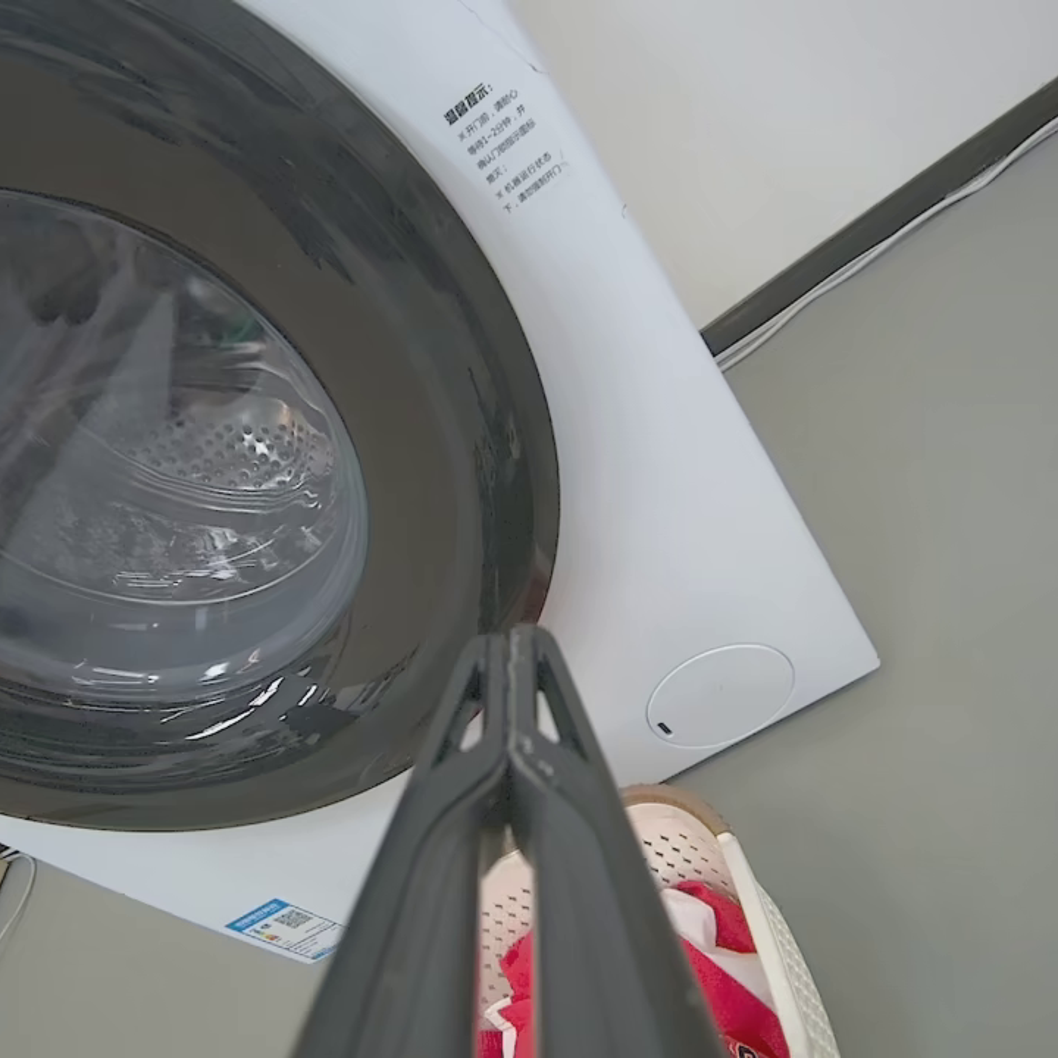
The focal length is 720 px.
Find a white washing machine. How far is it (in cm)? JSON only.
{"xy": [138, 376], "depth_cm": 40.2}
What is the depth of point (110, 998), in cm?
94.2
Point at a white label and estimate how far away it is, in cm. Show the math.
Position in the image: (510, 149)
Edges: (472, 167), (536, 120)
Span in the image = √((536 − 472)² + (167 − 120)²) = 79 px
Physical span ≈ 3.4 cm
Distance = focal length × physical span / span in the image = 720 × 3.4 / 79 = 31.0 cm
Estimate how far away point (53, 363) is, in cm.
39.1
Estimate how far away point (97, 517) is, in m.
0.456
